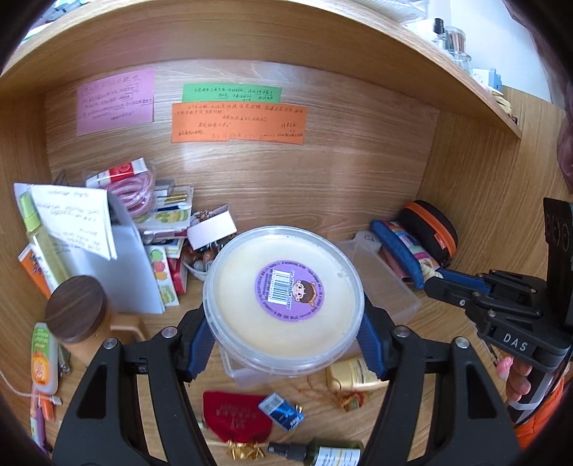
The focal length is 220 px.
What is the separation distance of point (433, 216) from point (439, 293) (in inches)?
11.66

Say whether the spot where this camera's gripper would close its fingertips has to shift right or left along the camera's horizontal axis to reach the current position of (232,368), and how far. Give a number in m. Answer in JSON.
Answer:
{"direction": "left", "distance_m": 0.049}

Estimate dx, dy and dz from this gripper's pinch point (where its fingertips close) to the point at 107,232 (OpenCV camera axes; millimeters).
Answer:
(-160, -34, 19)

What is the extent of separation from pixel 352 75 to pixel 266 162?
0.21 m

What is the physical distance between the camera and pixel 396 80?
244 millimetres

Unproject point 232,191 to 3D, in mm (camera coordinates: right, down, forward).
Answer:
(-88, -67, 352)

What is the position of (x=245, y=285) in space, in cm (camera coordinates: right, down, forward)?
(-1.6, 2.1, 8.4)

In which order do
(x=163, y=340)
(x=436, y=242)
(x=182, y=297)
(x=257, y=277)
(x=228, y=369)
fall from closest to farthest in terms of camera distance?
(x=163, y=340)
(x=257, y=277)
(x=228, y=369)
(x=182, y=297)
(x=436, y=242)

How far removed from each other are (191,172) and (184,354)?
12.06 inches

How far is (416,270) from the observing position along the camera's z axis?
344mm

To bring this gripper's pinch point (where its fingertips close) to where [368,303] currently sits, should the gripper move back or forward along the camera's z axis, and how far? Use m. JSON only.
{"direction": "back", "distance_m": 0.036}

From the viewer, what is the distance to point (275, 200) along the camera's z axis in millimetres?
385

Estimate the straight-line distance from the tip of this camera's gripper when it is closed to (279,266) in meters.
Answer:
0.04

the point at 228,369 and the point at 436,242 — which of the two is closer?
the point at 228,369

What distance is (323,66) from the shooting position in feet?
0.83

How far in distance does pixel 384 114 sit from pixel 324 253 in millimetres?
372

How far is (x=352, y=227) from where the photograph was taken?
47.1 cm

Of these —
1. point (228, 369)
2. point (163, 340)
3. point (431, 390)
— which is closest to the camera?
point (163, 340)

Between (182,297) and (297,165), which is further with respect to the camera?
(297,165)

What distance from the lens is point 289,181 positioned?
372 millimetres

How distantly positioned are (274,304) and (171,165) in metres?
0.31

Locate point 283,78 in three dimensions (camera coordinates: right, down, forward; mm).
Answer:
(-5, -227, 268)

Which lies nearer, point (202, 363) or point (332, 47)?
point (202, 363)

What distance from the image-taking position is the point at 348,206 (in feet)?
1.43

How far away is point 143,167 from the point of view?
0.24 metres

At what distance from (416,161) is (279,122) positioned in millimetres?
324

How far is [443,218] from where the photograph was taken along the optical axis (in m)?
0.36
